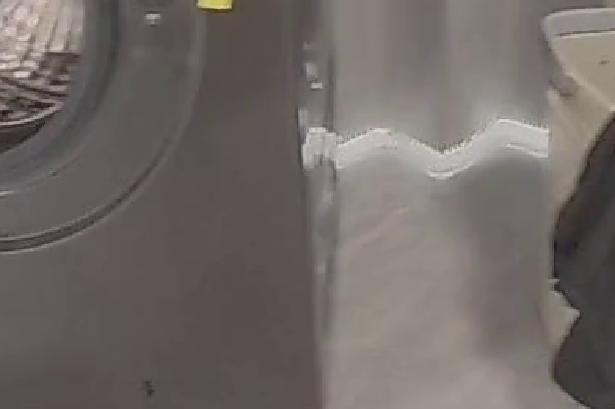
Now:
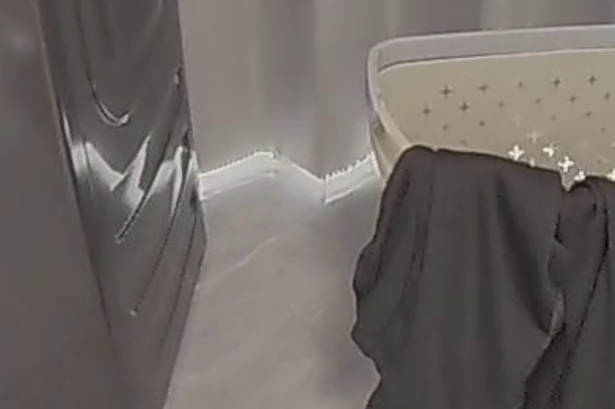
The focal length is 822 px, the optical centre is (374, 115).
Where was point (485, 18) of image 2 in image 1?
out of view
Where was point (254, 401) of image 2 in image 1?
[414, 363]
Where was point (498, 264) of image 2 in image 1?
out of view
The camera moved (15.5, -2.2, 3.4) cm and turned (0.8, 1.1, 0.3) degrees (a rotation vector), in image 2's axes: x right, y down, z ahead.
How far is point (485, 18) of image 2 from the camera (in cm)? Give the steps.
Match in image 1: out of view, so can't triangulate
Depth: about 110.6 cm
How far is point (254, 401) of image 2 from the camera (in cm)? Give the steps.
Match in image 1: (414, 363)
Lens distortion: too large to triangulate
Depth: about 84.0 cm
